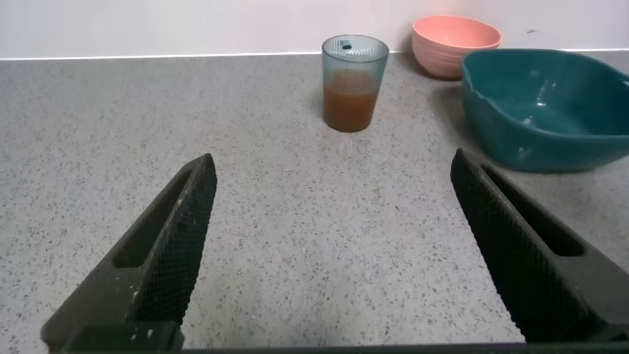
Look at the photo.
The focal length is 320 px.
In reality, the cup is 0.074 meters wide.
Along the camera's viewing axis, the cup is 0.390 meters out.
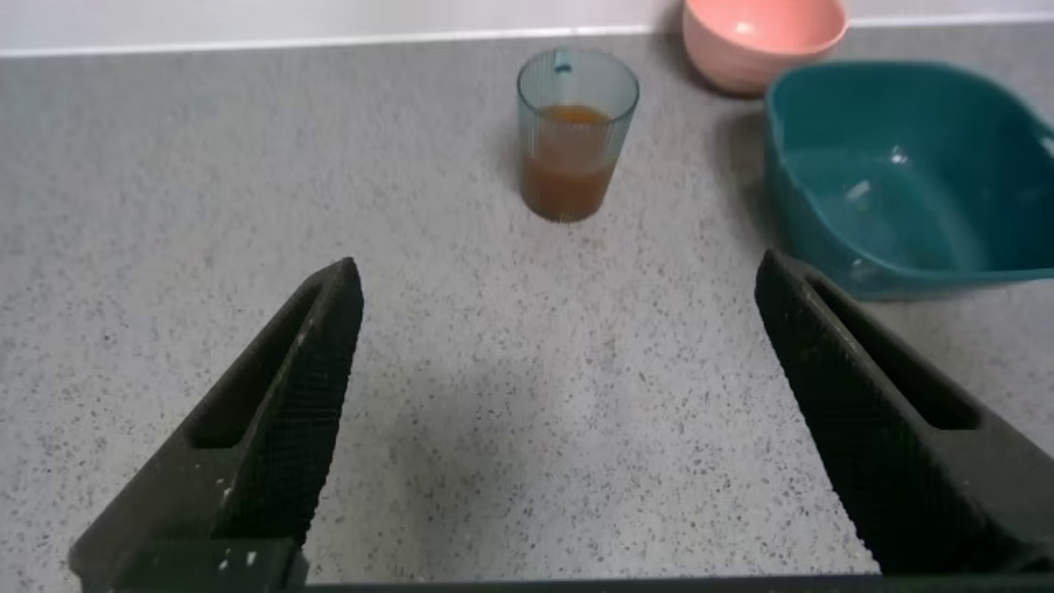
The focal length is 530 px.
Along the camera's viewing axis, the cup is 0.348 meters out.
